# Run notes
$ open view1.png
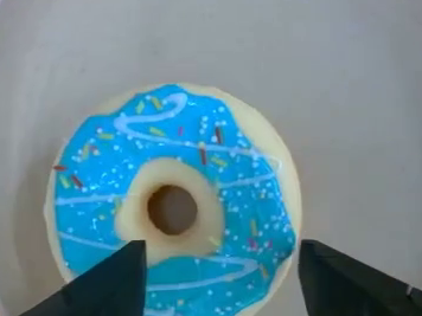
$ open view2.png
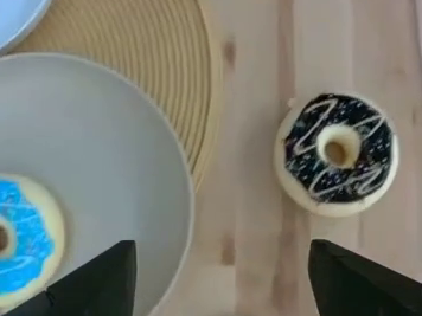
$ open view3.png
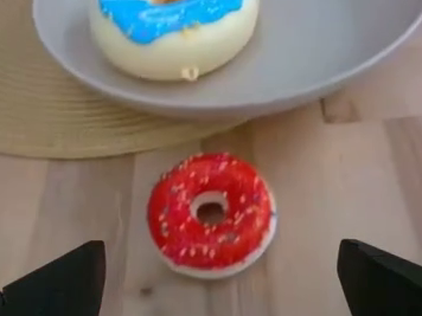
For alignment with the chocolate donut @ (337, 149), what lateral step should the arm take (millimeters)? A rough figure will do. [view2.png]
right 85
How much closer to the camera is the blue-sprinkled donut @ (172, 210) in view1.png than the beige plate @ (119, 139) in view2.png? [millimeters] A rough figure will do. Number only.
136
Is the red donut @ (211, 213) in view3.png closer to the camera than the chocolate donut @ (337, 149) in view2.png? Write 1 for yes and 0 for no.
1
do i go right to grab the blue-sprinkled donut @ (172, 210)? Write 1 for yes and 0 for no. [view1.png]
0
